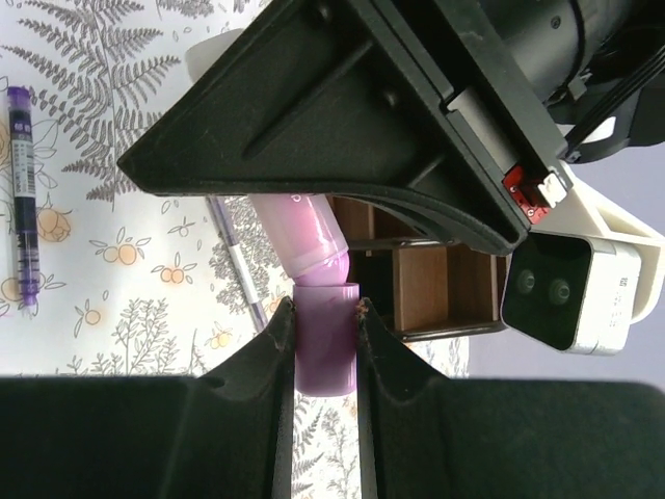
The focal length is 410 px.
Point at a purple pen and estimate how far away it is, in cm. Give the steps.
Position in the image: (19, 96)
Edges: (18, 87), (30, 306)
Size in pixels = sqrt((30 - 18)**2 + (306 - 87)**2) = 219 px
Physical size ~ 11.6 cm
Depth = focal length * physical size / size in pixels = 410 * 11.6 / 219 = 21.7 cm
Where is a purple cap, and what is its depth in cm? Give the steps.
Position in the image: (326, 321)
Edges: (326, 286), (326, 396)
Size in pixels = 396 - 286 = 110 px
Physical size ~ 3.6 cm
Depth = focal length * physical size / size in pixels = 410 * 3.6 / 110 = 13.4 cm
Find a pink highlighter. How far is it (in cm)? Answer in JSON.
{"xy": [298, 222], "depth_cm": 13.5}
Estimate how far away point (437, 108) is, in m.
0.111
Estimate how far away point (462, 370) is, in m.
0.604
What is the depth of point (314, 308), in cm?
13.4
